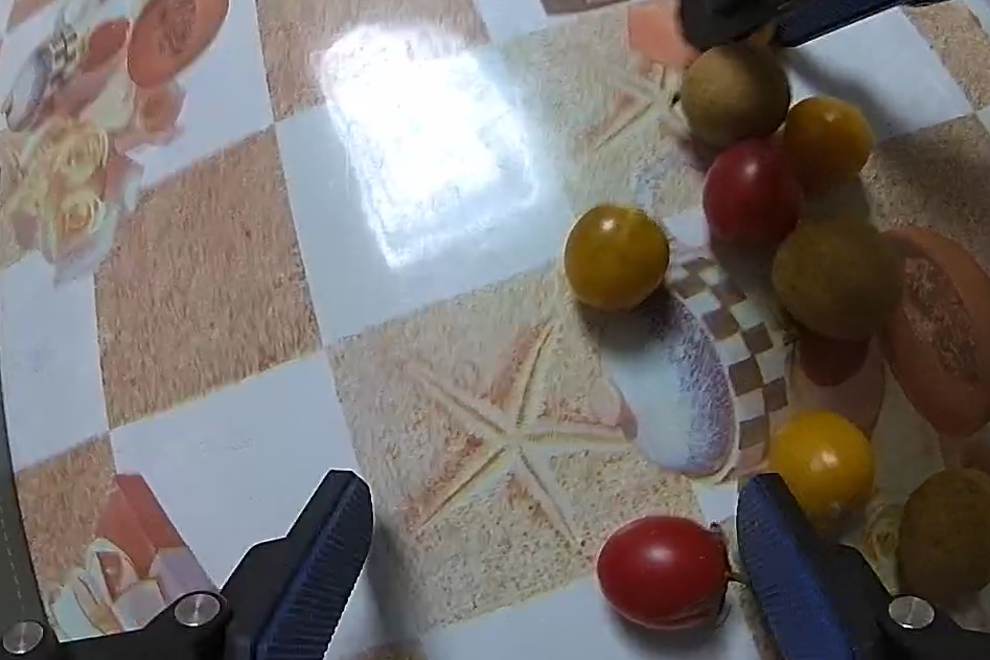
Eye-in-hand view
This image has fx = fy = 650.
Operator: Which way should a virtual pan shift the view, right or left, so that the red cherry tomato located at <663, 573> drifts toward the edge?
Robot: left
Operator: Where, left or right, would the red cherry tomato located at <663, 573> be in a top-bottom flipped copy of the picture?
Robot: right
